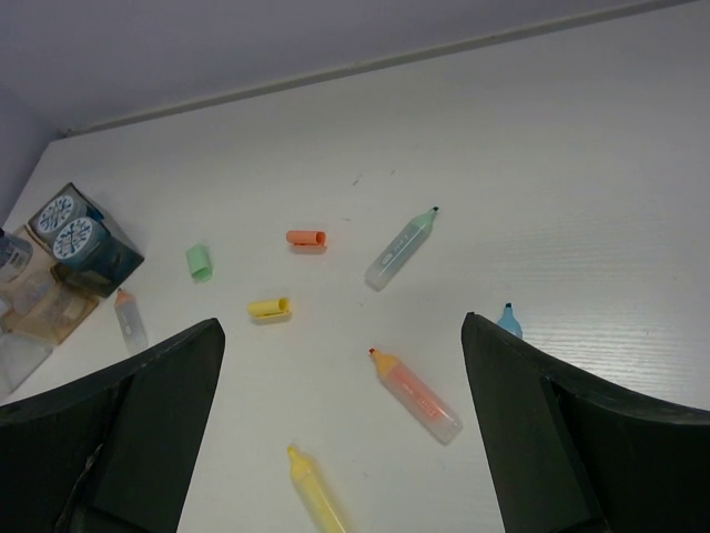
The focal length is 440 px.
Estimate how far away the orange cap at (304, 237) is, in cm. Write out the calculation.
Real size: about 4.3 cm
Opposite edges: (286, 237), (325, 239)
Size in the image = sqrt((325 - 286)^2 + (239 - 237)^2) = 39 px
Depth = focal length * real size / size in the image = 440 * 4.3 / 39 = 48.5 cm
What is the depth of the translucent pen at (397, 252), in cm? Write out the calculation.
Real size: about 10.9 cm
Opposite edges: (369, 285), (437, 207)
Size in the image = sqrt((437 - 369)^2 + (285 - 207)^2) = 103 px
Depth = focal length * real size / size in the image = 440 * 10.9 / 103 = 46.6 cm
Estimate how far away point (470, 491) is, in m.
0.331
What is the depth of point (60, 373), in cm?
53.2
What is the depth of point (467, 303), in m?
0.400
